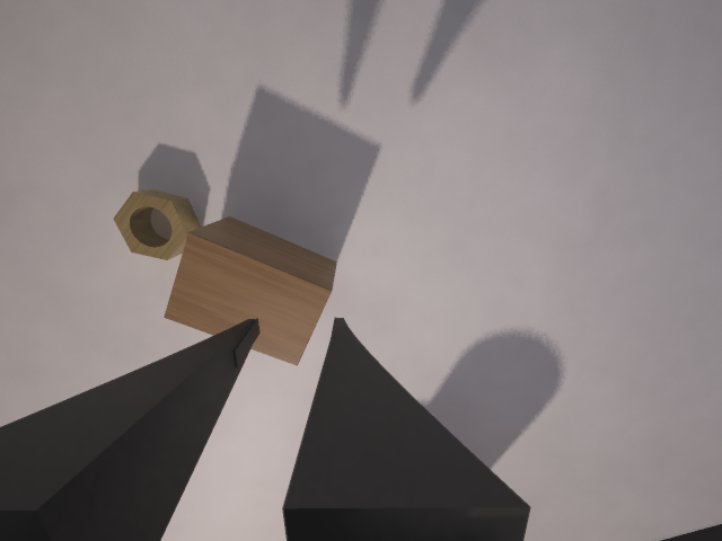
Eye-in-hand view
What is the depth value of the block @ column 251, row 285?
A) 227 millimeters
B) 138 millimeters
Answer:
B) 138 millimeters
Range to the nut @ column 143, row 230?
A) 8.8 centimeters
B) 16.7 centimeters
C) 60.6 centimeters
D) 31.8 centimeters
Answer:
B) 16.7 centimeters
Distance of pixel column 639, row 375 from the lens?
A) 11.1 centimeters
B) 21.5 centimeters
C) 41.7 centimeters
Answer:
B) 21.5 centimeters
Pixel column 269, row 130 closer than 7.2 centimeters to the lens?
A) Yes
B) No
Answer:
B) No
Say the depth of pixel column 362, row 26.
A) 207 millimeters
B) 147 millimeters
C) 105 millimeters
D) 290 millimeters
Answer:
B) 147 millimeters
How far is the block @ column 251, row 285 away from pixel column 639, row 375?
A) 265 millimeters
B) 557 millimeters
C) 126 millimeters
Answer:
A) 265 millimeters
